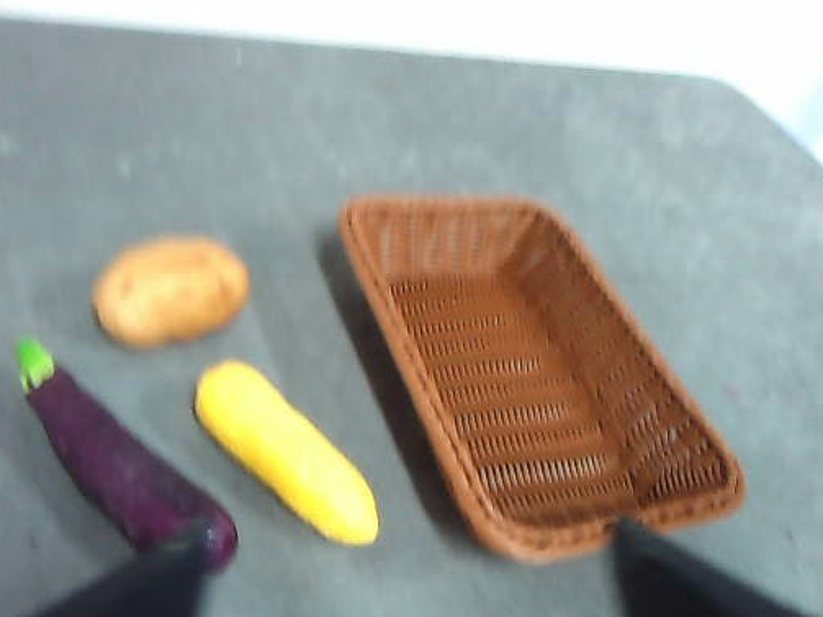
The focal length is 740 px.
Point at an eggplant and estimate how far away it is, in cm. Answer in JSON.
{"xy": [123, 465], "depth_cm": 37.0}
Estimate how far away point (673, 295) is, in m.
0.674
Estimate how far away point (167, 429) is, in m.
0.431
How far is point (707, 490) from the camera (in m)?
0.459
